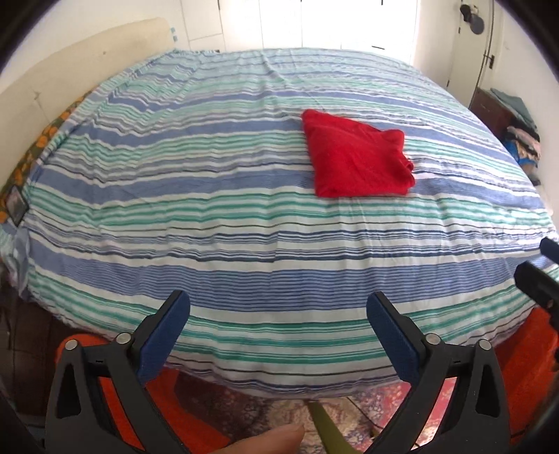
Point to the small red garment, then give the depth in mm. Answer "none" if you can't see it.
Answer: (x=355, y=157), 344 mm
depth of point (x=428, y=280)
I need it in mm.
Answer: 240
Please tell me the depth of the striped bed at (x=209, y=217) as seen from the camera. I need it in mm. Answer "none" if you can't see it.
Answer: 329
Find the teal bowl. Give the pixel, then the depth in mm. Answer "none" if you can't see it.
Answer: none
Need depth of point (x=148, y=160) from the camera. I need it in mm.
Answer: 437
